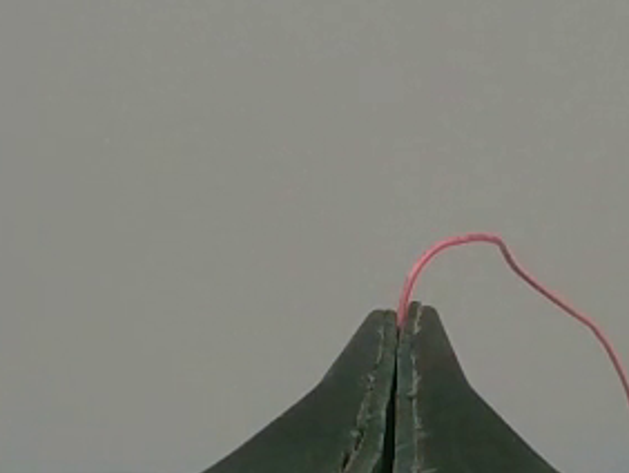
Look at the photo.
Operator: In this picture, how far from the camera is the spot at pixel x=366, y=5?
1. 193 millimeters 2. 335 millimeters
Robot: 2
Operator: What's the range from the camera to the spot at pixel x=536, y=83?
1. 344 millimeters 2. 172 millimeters 3. 86 millimeters
Robot: 1
Operator: Say the depth of the spot at pixel x=331, y=208.
1. 257 millimeters 2. 373 millimeters
Robot: 2
